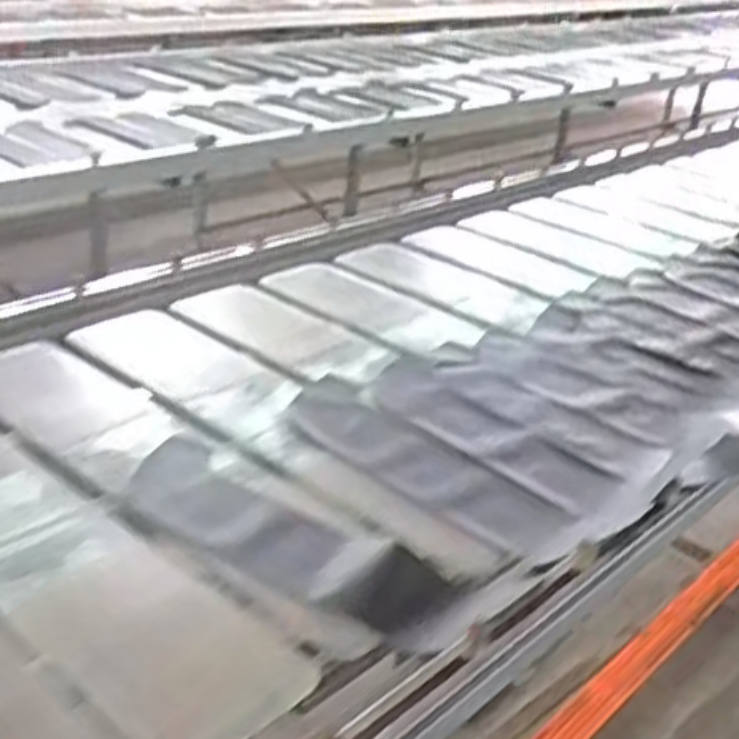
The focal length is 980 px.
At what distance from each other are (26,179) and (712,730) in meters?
1.952

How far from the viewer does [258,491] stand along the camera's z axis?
134.5 centimetres

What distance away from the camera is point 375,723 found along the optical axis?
94.4cm

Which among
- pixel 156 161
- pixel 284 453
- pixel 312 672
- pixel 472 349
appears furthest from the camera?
pixel 156 161

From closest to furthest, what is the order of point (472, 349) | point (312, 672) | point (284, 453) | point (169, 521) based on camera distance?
point (312, 672), point (169, 521), point (284, 453), point (472, 349)

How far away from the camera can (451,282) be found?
2202mm

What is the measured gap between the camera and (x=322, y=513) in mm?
1319

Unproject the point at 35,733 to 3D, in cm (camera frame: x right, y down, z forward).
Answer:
(-32.8, 35.7, 94.7)

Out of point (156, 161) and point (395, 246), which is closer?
point (395, 246)

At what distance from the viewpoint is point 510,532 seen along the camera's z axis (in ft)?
4.253

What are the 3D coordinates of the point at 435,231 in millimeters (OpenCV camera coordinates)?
(152, -316, 2269)

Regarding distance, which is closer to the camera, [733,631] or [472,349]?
[472,349]

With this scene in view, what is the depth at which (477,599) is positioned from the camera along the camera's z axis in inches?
43.14

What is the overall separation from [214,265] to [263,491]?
2.350 ft

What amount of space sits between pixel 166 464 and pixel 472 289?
999mm

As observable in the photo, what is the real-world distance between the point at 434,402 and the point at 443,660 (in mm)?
624

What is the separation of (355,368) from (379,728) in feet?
2.663

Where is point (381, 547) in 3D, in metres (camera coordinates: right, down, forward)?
(0.015, 0.217, 1.190)

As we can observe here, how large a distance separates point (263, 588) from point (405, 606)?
17.4 centimetres

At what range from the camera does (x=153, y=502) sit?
128.4 centimetres

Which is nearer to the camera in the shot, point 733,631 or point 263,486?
point 263,486

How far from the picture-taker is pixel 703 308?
1.974m

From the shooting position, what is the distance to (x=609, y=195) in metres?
2.653
